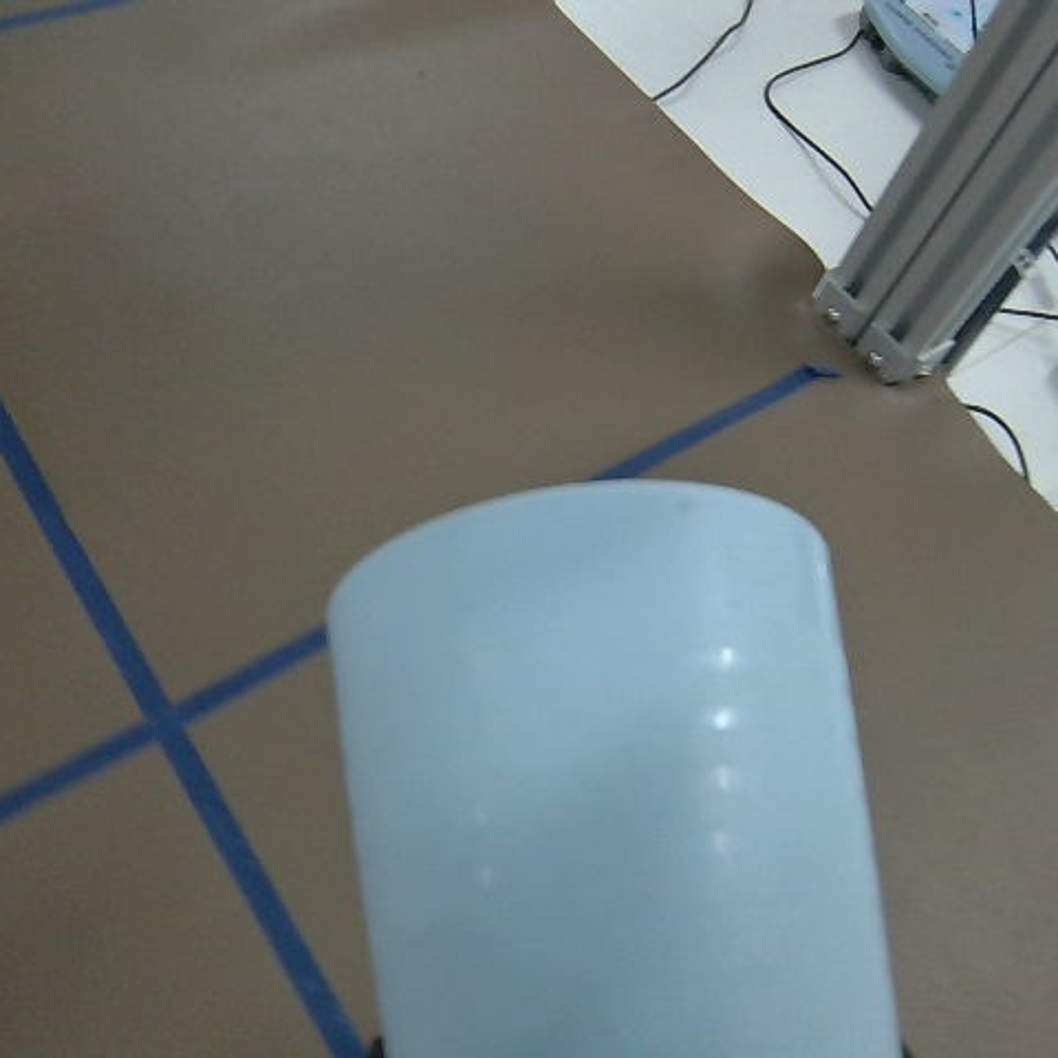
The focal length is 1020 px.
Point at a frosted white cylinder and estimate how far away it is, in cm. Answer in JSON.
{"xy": [594, 693], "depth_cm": 12.7}
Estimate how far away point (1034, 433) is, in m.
0.666
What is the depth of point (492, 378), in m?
0.478
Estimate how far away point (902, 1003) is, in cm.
36.8
